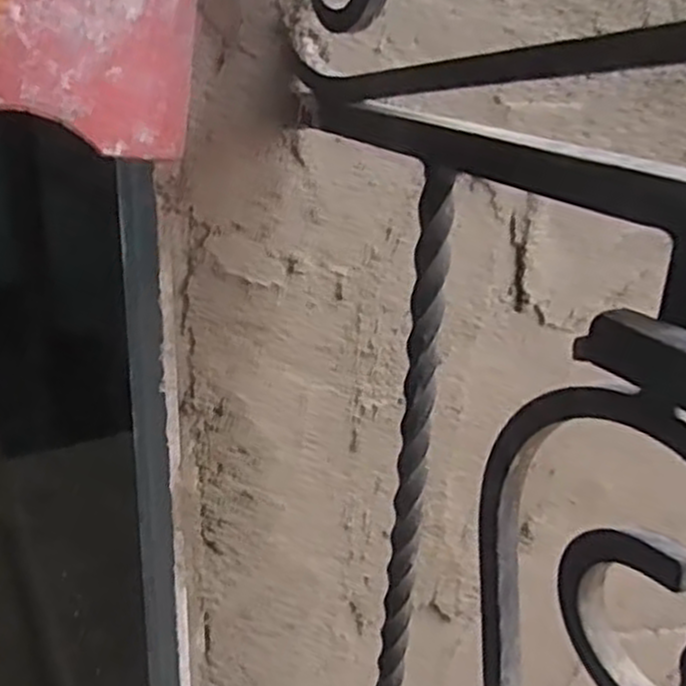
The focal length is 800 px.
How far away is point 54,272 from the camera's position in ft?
4.905

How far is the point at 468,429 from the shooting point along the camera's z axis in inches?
23.10

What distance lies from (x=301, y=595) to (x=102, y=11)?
0.387 metres

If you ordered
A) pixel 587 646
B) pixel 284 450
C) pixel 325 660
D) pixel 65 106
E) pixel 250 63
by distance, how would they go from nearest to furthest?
pixel 587 646
pixel 65 106
pixel 250 63
pixel 284 450
pixel 325 660

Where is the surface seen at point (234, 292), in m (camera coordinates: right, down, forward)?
(-0.061, -0.028, 0.432)

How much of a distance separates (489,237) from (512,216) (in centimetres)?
1.8

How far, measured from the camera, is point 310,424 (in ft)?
1.637

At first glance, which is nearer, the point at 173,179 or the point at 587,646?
the point at 587,646

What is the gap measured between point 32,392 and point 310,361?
4.258ft

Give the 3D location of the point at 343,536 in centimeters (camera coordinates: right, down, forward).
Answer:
(-0.4, 12.7, 54.0)

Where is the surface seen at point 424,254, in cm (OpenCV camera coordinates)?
(3.0, -3.6, 33.3)

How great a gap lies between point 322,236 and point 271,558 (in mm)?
216

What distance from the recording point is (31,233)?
1.500m

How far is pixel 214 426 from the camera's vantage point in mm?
466

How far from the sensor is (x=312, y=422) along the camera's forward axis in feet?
1.638

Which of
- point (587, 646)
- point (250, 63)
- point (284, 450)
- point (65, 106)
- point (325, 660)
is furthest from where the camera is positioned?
point (325, 660)

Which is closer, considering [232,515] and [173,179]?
[173,179]

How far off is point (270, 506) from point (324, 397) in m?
0.079

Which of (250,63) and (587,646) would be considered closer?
(587,646)

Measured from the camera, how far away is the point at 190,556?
49.4 cm

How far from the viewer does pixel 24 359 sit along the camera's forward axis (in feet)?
5.297

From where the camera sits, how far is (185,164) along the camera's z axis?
0.396 metres

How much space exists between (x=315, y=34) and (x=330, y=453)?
25.1 cm
